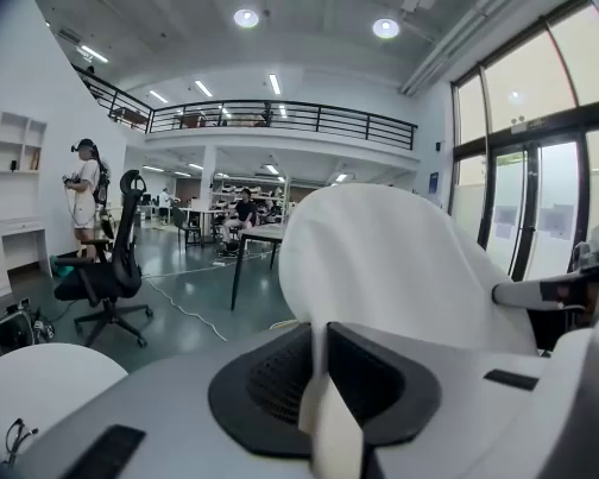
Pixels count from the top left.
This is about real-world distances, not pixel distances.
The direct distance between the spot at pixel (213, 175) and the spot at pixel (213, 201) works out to 66 cm.
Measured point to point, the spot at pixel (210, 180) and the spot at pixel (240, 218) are 138 cm apart.
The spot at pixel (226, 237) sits 361 cm from the camera.
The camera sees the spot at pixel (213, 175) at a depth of 407 cm.
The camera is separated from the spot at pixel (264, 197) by 417 cm.
